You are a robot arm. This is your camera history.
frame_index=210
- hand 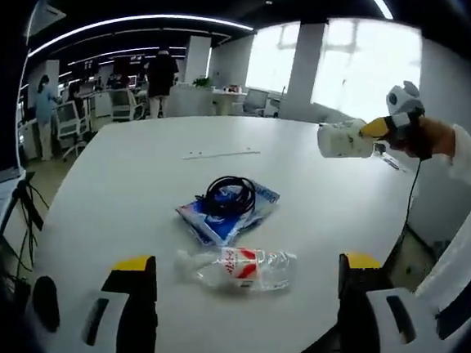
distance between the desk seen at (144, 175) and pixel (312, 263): 46.3 cm
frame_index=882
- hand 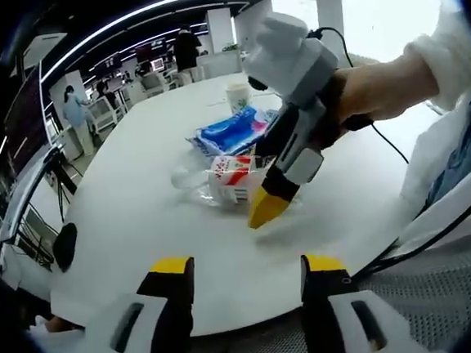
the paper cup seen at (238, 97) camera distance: 37.4 cm
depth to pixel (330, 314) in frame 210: 17.2 cm
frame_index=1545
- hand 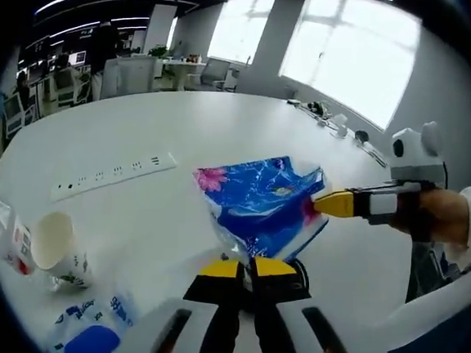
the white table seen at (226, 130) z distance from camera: 52.1 cm
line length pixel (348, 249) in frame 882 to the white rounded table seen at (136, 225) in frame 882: 28.6 cm
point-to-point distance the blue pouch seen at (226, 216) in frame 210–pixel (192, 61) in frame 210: 615.8 cm
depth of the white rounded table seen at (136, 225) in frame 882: 22.3 cm
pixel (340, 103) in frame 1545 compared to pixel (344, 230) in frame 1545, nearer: pixel (344, 230) in frame 1545
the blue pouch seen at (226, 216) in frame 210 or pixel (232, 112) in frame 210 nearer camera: the blue pouch seen at (226, 216) in frame 210
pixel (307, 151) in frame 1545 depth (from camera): 55.6 cm
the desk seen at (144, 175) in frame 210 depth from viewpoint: 43.9 cm
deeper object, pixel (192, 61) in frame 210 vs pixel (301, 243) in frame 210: pixel (192, 61) in frame 210
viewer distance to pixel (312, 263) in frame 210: 26.2 cm
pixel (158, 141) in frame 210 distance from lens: 65.0 cm
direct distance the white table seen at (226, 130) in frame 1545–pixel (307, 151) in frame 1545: 28.4 cm
